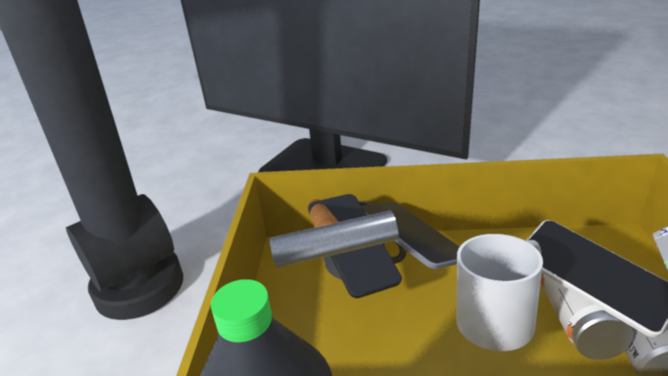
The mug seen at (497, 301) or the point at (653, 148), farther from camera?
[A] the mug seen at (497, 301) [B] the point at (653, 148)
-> B
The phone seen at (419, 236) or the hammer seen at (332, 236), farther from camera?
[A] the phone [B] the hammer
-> A
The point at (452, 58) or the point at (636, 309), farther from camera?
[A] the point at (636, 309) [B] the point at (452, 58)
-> B
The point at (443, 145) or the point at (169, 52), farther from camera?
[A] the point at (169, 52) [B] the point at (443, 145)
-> A
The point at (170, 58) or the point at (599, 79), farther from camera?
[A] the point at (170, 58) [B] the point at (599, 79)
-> A
